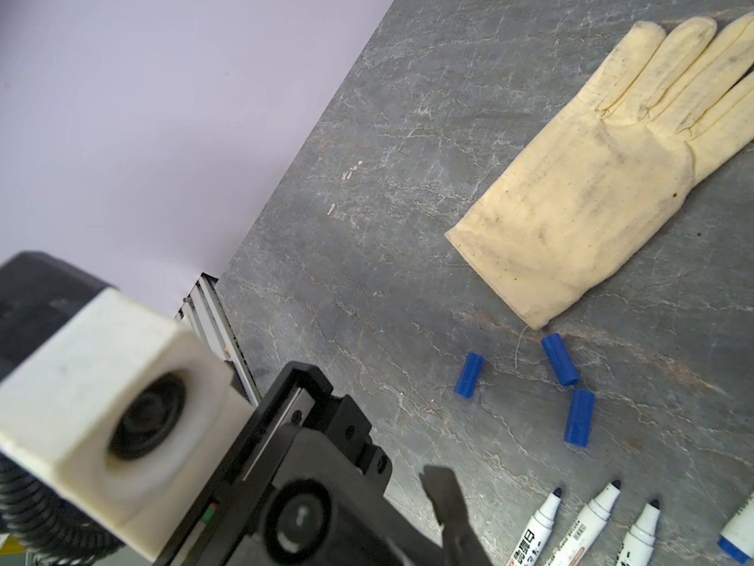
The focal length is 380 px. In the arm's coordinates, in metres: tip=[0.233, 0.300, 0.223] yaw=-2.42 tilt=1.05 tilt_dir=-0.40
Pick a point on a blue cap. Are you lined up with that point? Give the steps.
Blue cap: at (551, 344)
Spot straight below the gripper: (575, 507)
Error right in the picture ≈ 0.008 m (as if seen from straight overhead; perspective puts the point's pixel left of the landing spot)
Error up in the picture ≈ 0.100 m
Picture right, in the arm's axes = (cos(yaw), sin(yaw)) = (cos(-2.42), sin(-2.42)) = (-0.751, -0.661)
Picture up, in the arm's axes = (-sin(yaw), cos(yaw)) = (0.661, -0.751)
Move = error right × picture right + error up × picture up = 0.008 × (-0.751, -0.661) + 0.100 × (0.661, -0.751) = (0.060, -0.080) m
Target = tip + move = (0.233, 0.300) + (0.060, -0.080) = (0.293, 0.220) m
Length of the move = √(0.060² + (-0.080)²) = 0.100 m
Lined up (within 0.02 m)? 0.100 ≥ 0.02, so no
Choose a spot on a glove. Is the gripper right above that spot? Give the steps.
Glove: at (657, 119)
Spot straight below the gripper: (575, 507)
Error right in the picture ≈ 0.108 m
Error up in the picture ≈ 0.243 m
Picture right, in the arm's axes = (cos(yaw), sin(yaw)) = (cos(-2.42), sin(-2.42)) = (-0.751, -0.661)
Picture up, in the arm's axes = (-sin(yaw), cos(yaw)) = (0.661, -0.751)
Move = error right × picture right + error up × picture up = 0.108 × (-0.751, -0.661) + 0.243 × (0.661, -0.751) = (0.080, -0.254) m
Target = tip + move = (0.233, 0.300) + (0.080, -0.254) = (0.313, 0.046) m
Length of the move = √(0.080² + (-0.254)²) = 0.266 m
Lined up (within 0.02 m)? 0.266 ≥ 0.02, so no
